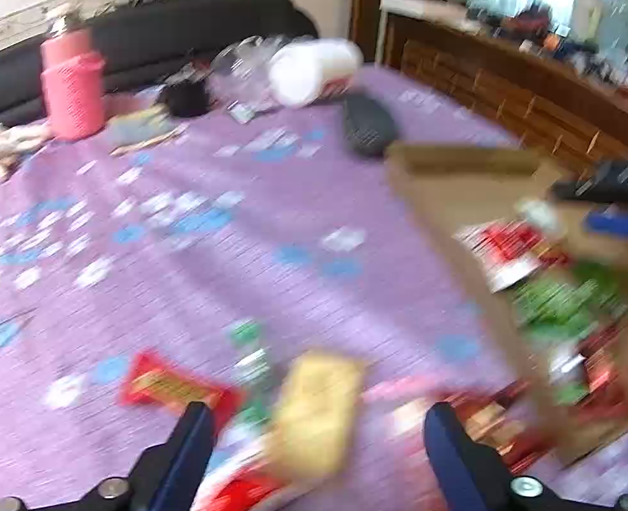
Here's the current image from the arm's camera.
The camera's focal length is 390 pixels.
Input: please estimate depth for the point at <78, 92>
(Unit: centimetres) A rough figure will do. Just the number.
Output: 41
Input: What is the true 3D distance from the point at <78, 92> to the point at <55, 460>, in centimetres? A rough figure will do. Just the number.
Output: 44
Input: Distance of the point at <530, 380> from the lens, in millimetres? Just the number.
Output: 189
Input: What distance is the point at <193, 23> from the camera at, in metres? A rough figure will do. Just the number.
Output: 1.22
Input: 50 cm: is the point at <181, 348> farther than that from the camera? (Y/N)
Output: N
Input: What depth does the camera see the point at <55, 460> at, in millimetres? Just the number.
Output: 156
